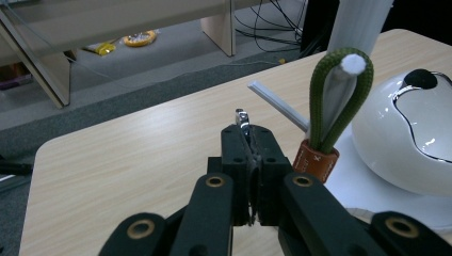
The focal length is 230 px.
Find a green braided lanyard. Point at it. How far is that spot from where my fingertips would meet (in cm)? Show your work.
Where the fingertips would meet: pixel (245, 143), depth ≈ 11.4 cm
Green braided lanyard: pixel (332, 60), depth ≈ 10.6 cm
Ahead = object depth - fingertip depth = 10.6 - 11.4 = -0.8 cm
Right of the fingertips ≈ 3.9 cm
Down from the fingertips ≈ -3.9 cm
Distance = √(ahead² + right² + down²) = √((-0.8)² + 3.9² + (-3.9)²) = 5.6 cm
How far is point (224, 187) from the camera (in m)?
0.069
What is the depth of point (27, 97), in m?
1.537
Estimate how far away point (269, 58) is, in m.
1.722
